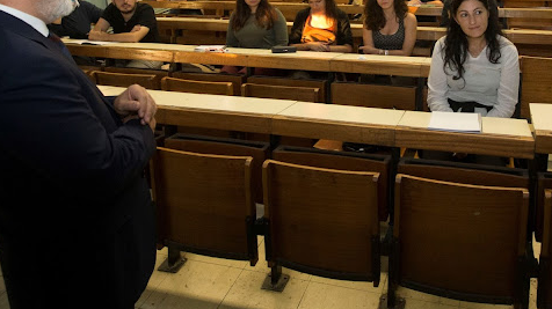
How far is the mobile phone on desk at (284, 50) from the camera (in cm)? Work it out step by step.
Opposite edges: (271, 50), (296, 50)
Physical size ≈ 16.0 cm
Apparent size = 296 − 271 = 25 px
Focal length ≈ 580 px
Distance = focal length × physical size / apparent size = 580 × 16.0 / 25 = 371.2 cm
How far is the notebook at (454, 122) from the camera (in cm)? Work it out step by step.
Opposite edges: (429, 121), (481, 123)
Physical size ≈ 19.4 cm
Apparent size = √((481 − 429)² + (123 − 121)²) = 52 px
Distance = focal length × physical size / apparent size = 580 × 19.4 / 52 = 216.4 cm
